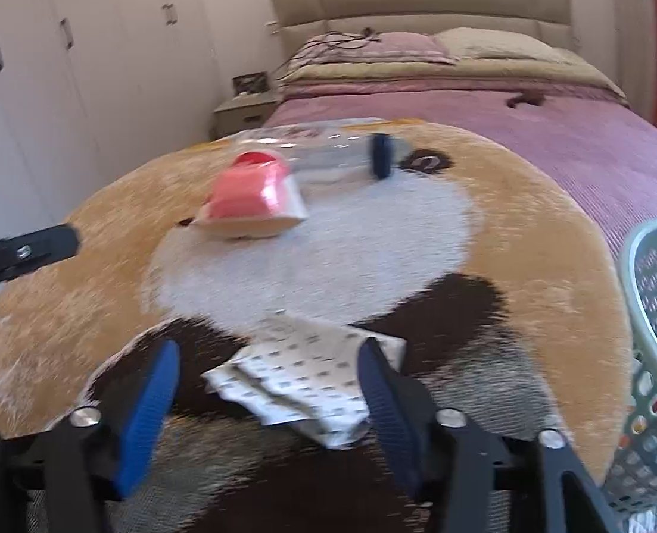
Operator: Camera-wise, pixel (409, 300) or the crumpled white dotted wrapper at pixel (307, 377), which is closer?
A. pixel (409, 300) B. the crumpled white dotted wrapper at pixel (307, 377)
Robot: B.
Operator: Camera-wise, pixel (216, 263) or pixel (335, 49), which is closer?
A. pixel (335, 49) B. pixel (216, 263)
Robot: B.
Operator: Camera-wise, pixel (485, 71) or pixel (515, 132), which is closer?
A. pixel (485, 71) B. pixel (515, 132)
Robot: B.
